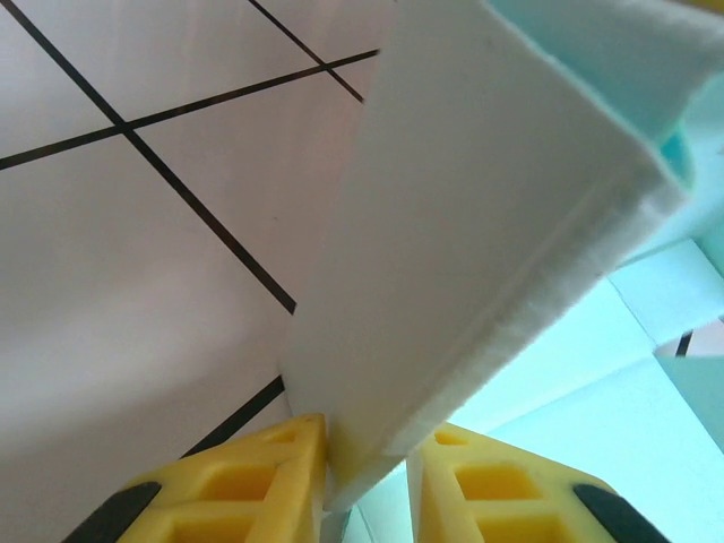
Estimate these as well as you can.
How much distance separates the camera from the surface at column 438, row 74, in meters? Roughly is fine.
That's 0.06 m.

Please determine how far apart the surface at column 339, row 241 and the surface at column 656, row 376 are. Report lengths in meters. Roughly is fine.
Straight line: 0.15 m.

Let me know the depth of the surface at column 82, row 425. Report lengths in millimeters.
100 mm, roughly.

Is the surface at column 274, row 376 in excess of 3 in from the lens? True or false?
true

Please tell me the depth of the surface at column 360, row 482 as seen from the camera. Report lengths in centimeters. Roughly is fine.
8 cm, roughly.

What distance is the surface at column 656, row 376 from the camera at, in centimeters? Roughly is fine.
Close to 17 cm.

